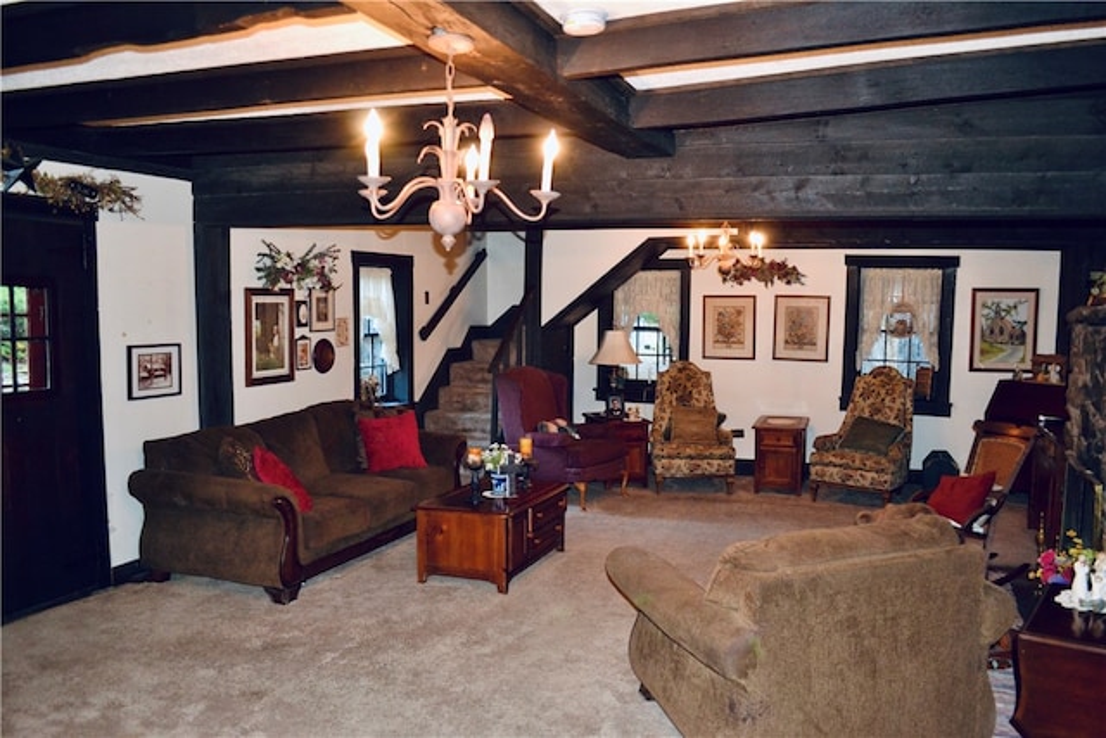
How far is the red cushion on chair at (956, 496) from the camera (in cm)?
475.8
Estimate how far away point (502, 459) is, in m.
5.645
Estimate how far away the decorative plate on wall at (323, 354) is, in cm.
729.3
